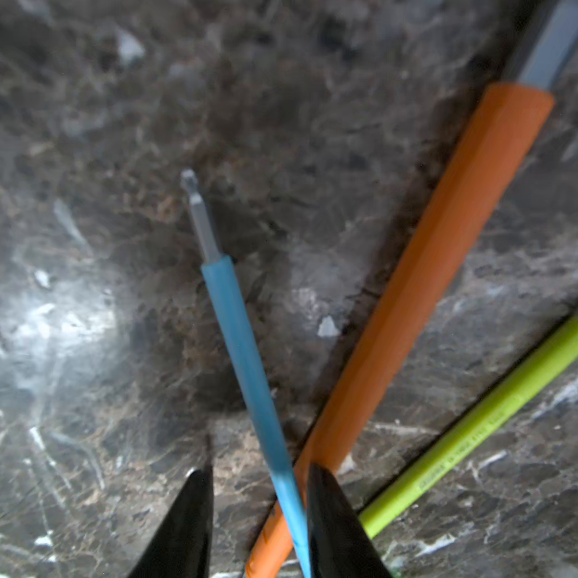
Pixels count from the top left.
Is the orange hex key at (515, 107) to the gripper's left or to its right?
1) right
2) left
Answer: 1
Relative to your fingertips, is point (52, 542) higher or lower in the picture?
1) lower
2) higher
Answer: 1
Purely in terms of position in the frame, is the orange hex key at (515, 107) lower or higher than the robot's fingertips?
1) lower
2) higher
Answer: 2
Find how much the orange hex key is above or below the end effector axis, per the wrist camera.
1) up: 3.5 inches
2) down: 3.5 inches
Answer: 1
